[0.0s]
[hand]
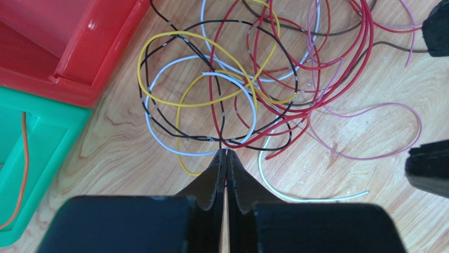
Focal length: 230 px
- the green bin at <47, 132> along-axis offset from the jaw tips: 0.7cm
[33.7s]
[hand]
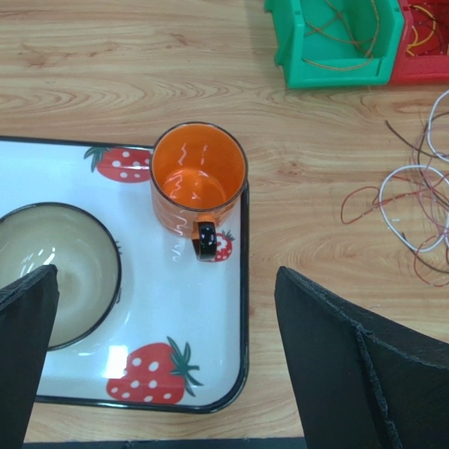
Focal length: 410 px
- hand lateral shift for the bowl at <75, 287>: left 8.6cm
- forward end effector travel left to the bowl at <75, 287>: 11.6cm
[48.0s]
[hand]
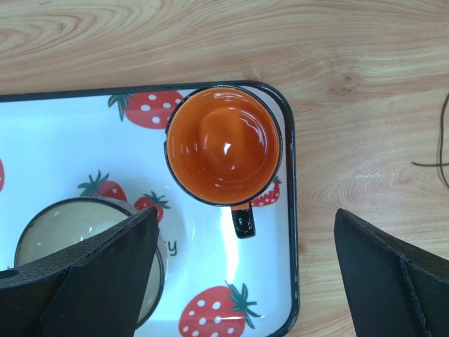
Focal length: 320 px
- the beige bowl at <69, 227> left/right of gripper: left
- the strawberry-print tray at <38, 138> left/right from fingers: left 21.6cm
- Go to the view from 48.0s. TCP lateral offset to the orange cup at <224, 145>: left 2.3cm
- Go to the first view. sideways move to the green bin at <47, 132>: left 11.3cm
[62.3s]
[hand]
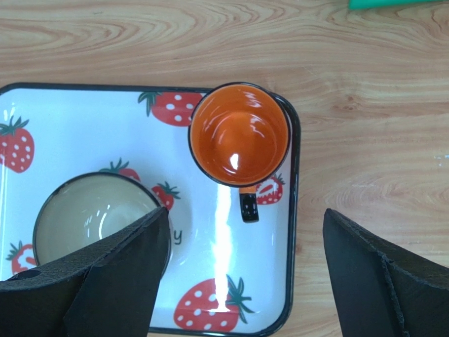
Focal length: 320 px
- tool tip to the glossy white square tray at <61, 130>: 31.3cm
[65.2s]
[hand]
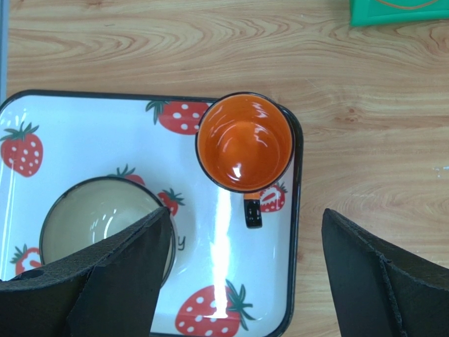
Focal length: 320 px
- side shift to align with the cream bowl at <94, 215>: left 15.6cm
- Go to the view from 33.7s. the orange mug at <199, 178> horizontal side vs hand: right
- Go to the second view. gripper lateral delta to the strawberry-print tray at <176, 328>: right 0.8cm
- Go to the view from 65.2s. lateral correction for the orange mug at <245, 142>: left 0.3cm
